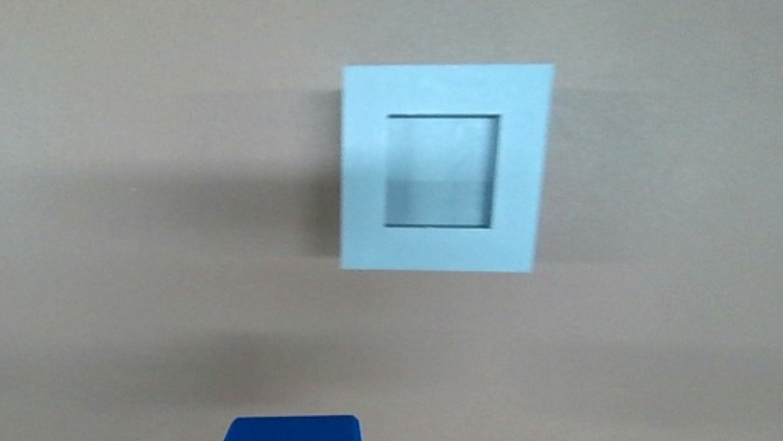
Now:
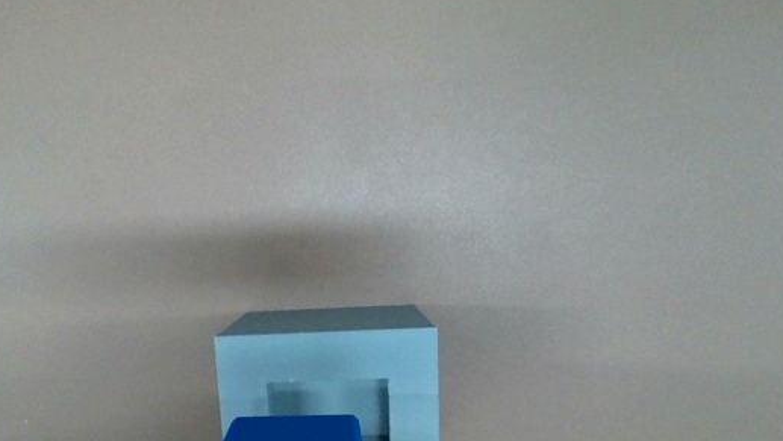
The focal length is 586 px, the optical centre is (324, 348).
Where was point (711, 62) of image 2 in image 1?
out of view
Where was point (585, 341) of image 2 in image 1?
[674, 132]
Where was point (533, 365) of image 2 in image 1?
[620, 155]
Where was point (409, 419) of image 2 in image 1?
[517, 156]
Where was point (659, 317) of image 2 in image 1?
[751, 110]
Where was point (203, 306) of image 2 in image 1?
[309, 77]
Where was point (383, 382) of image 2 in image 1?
[496, 122]
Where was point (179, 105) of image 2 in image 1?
out of view
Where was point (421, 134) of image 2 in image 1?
out of view
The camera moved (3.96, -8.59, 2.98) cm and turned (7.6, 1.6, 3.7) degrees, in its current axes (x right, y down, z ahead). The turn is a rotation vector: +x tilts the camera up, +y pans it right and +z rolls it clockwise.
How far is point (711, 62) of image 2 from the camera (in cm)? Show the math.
Same point in image 1: out of view, so can't triangulate
Depth ≈ 28.9 cm
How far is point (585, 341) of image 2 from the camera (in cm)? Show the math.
Same point in image 1: (674, 132)
Lens distortion: small
Corrected for the turn = (674, 132) rotated by (-7.6, -1.6, -3.7) degrees = (627, 199)
Disparity in y = 199 - 341 = -142 px
Pixels from centre = 199 - 348 = -149 px
Depth = (focal length × move down - pixels from centre × move ahead) / disparity = (586 × (-8.59) - (-149) × 2.98) / (-142) = (-5033.74 - (-444.02)) / (-142) = -4589.72 / (-142) = 32.3 cm
